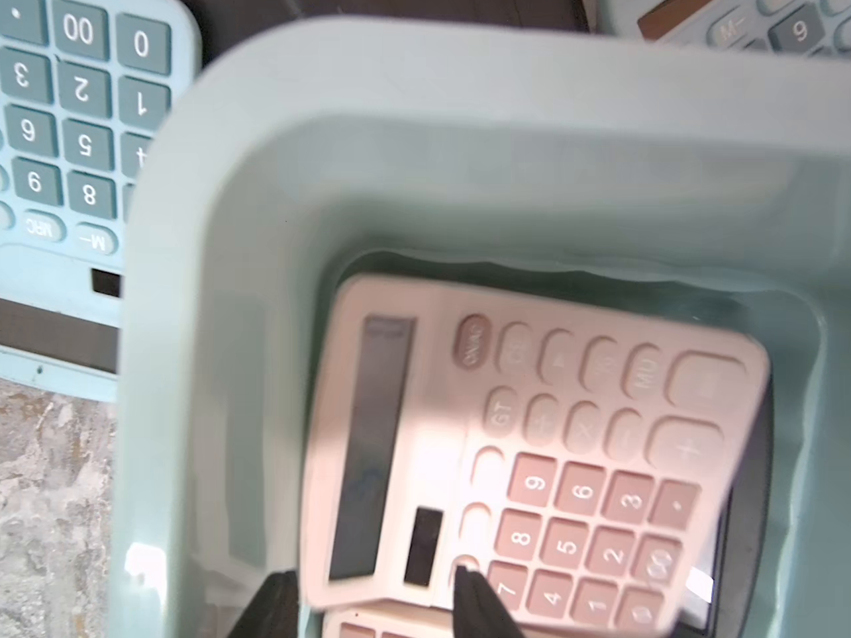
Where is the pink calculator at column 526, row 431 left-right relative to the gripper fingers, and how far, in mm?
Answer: 49 millimeters to the right.
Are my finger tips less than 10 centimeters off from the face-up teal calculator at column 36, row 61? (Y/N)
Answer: N.
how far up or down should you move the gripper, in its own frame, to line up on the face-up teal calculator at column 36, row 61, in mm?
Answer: 100 millimeters up.
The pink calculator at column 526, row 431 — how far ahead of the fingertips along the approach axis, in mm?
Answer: 61 millimeters.
